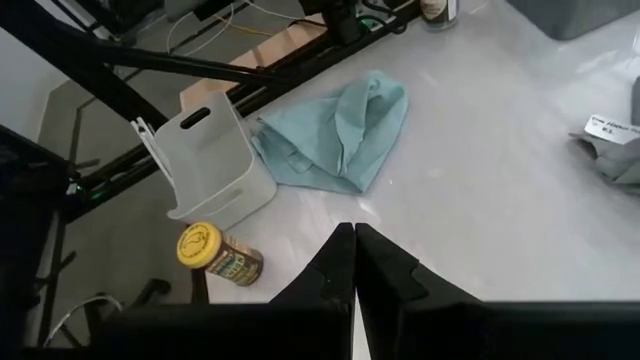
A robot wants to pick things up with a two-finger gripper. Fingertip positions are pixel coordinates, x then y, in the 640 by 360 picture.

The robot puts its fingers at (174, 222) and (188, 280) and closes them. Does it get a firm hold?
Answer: No

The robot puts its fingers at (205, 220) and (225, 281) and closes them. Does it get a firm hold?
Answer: Yes

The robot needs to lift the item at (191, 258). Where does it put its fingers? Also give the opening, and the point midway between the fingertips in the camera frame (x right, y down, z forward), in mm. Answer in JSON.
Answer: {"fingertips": [[196, 280], [228, 222]], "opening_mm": 72, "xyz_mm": [-129, 80, 366]}

